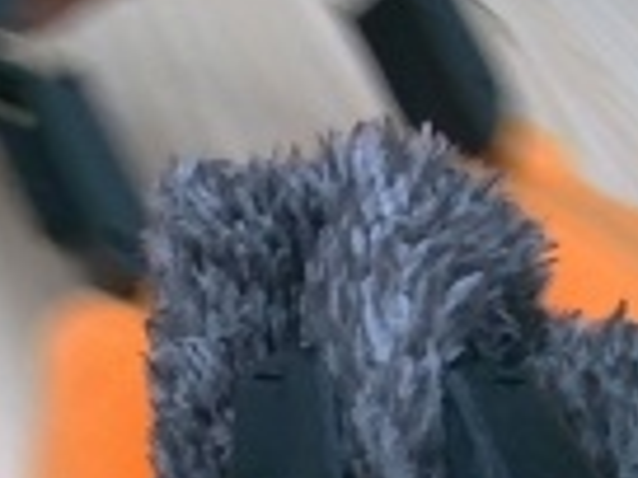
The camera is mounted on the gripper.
Work out how far the spot at (x=269, y=100) is from the camera's viewpoint. Answer in inches.
Answer:
About 13.2 inches
the camera and the spot at (x=2, y=424) less than 20 inches apart?
Answer:
Yes
12 inches — is the spot at (x=39, y=114) closer than that to the camera?
Answer:
Yes
The spot at (x=208, y=438) vs the spot at (x=321, y=100), which is nearer the lens?
Answer:
The spot at (x=208, y=438)
How much distance separates the camera from the spot at (x=494, y=72) in inches?
Answer:
About 7.0 inches
distance from camera to the spot at (x=129, y=185) in inches?
Answer:
About 5.7 inches
